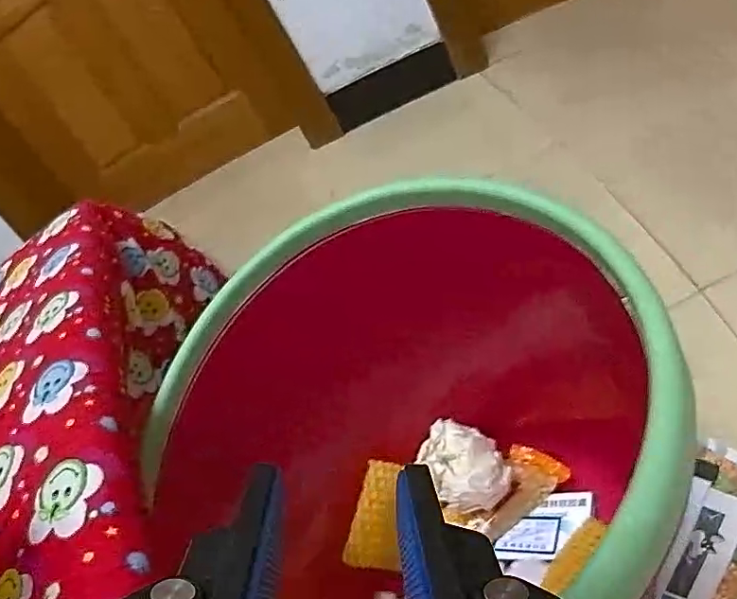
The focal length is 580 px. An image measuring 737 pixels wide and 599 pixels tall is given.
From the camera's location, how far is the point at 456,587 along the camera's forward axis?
0.080 m

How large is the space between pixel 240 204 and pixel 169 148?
36.8cm

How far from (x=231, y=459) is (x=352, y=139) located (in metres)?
1.332

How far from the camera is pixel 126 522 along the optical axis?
0.594 ft

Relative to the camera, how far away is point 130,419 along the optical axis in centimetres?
24.6

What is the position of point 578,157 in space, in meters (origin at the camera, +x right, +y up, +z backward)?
(0.425, 0.289, -1.110)

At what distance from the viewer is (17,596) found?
6.55 inches

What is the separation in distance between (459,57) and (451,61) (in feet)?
0.079

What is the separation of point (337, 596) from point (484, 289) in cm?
21.7

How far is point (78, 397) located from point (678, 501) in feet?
0.776

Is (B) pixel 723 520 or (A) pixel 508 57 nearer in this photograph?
(B) pixel 723 520

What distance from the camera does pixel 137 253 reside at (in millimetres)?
446

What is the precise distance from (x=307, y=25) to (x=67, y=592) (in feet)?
4.686

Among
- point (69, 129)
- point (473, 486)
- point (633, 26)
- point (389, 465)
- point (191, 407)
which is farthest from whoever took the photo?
point (69, 129)

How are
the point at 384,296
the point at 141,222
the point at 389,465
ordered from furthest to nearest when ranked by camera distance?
the point at 141,222 > the point at 389,465 > the point at 384,296

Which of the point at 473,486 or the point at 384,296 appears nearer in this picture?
the point at 384,296

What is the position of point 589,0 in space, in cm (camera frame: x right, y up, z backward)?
(69.9, 94.4, -157.8)

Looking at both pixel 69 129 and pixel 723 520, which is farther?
pixel 69 129

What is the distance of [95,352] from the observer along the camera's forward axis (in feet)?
0.870

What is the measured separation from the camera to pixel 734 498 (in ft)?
1.090

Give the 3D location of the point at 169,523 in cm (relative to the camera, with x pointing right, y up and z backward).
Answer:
(-9.0, -10.2, -24.3)

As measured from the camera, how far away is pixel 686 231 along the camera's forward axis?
2.859 feet

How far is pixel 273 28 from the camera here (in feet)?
4.395
